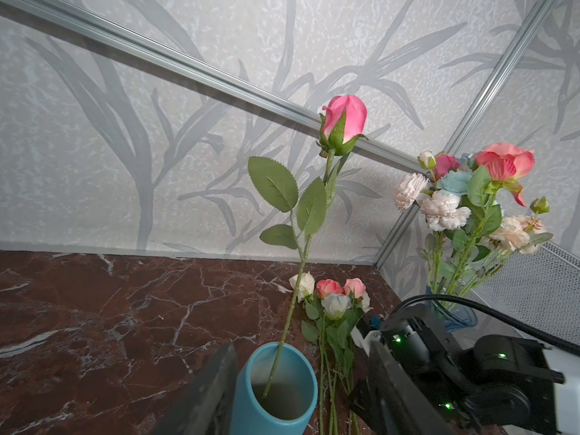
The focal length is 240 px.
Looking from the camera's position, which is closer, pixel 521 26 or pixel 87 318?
pixel 87 318

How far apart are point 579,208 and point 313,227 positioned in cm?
71.2

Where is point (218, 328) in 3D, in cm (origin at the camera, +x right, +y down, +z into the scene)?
(-13.9, 20.4, 48.8)

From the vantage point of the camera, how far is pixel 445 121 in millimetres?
728

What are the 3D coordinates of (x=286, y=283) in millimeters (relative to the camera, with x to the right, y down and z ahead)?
(-6, 167, 667)

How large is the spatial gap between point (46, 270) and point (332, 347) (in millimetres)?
554

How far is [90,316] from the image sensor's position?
423 mm

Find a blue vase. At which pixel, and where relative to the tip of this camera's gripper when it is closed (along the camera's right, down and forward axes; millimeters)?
(245, 399), offset (-41, 94, 115)

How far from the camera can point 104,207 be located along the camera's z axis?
1.719 feet

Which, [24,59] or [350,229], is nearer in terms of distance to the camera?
[24,59]

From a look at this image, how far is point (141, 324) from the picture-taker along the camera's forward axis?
44.3cm

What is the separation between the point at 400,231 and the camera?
0.901 m

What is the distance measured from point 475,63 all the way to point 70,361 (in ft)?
3.478

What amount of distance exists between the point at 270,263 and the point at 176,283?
0.253m

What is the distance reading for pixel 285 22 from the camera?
46.2 centimetres

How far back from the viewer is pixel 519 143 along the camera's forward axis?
0.637 metres

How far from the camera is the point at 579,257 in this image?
1.714ft
